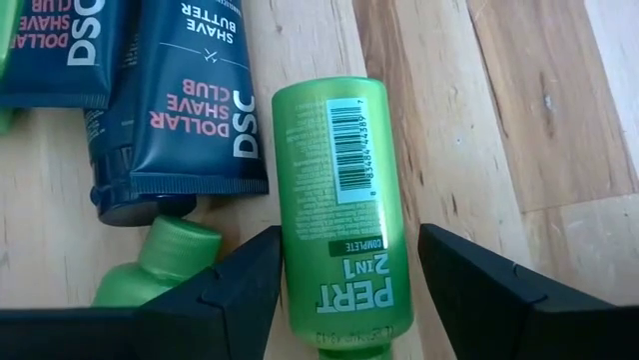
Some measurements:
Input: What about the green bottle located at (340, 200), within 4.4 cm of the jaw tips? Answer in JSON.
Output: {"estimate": true}
